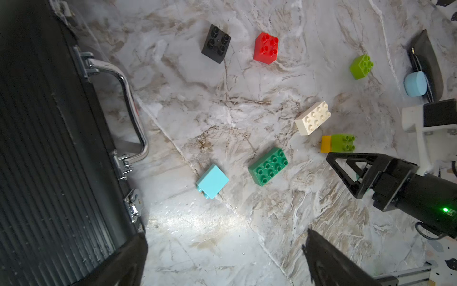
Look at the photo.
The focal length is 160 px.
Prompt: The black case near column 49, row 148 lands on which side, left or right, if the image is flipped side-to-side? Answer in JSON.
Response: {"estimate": "right"}

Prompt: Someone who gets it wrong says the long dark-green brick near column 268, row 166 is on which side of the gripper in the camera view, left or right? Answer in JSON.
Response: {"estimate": "left"}

